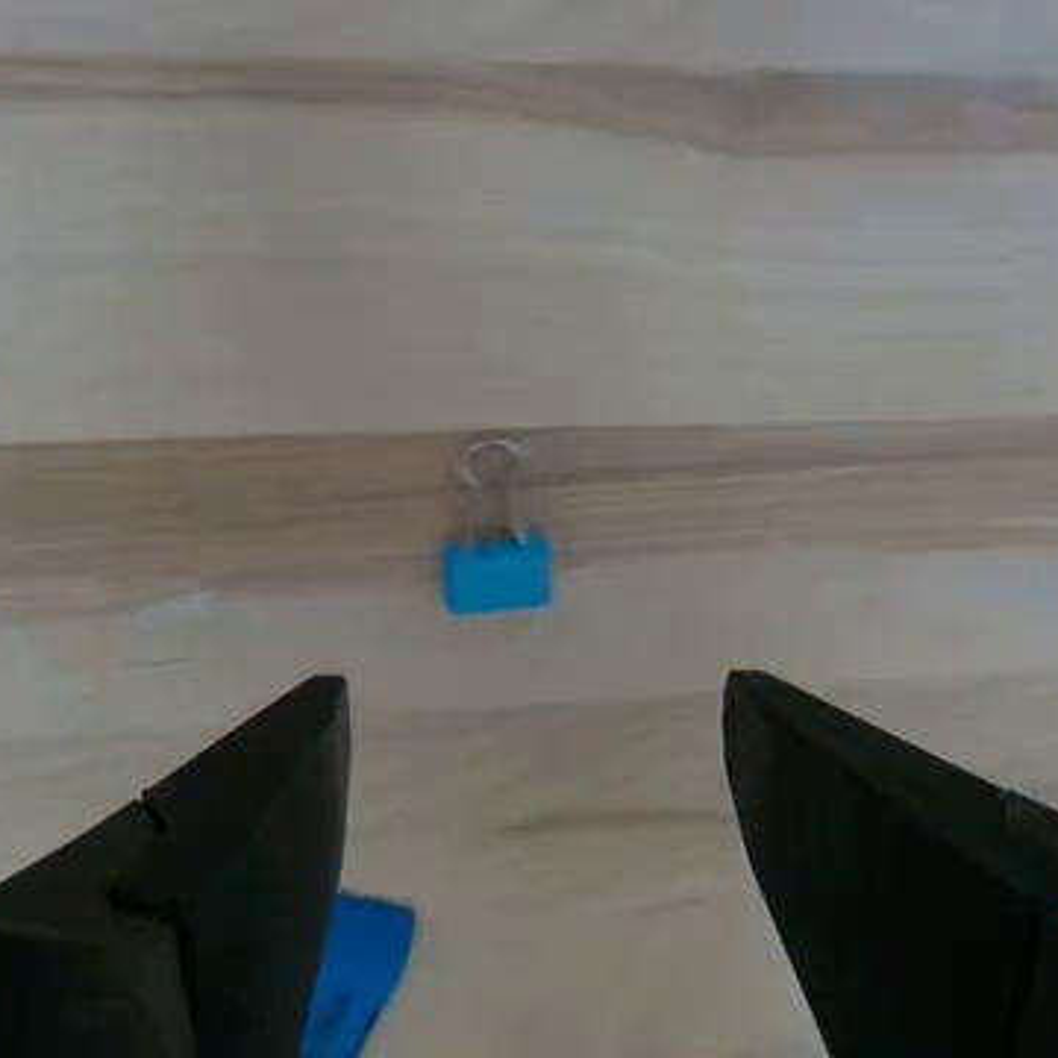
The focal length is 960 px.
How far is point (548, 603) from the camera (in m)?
0.142
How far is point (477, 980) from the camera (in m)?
0.178
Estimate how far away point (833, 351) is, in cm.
13.8
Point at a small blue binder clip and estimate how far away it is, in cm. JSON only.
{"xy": [498, 568], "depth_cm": 14.0}
